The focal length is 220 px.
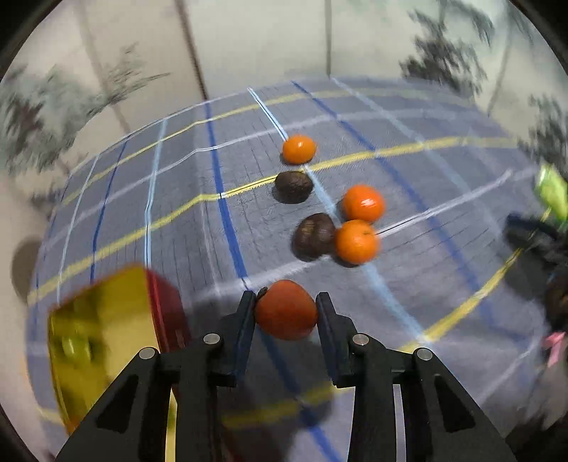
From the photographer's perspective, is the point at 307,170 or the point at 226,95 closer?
the point at 307,170

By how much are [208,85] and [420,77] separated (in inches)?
35.91

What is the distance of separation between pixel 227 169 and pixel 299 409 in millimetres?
268

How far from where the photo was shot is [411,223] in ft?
0.660

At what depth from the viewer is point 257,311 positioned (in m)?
0.106

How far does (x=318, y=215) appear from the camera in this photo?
182 mm

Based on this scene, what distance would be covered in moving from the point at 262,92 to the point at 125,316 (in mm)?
473

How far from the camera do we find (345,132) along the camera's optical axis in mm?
289

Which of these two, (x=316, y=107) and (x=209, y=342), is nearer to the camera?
(x=209, y=342)

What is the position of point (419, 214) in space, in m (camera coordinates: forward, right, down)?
(0.206, 0.148, -0.028)

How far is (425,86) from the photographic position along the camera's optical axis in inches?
17.64

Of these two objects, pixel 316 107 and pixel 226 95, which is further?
pixel 226 95

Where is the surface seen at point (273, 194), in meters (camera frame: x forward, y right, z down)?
(0.232, -0.011, -0.049)

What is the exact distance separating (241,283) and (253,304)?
7.7 centimetres

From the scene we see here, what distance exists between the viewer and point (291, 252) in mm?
195

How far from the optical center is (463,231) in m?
0.190

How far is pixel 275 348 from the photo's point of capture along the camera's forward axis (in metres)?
0.153
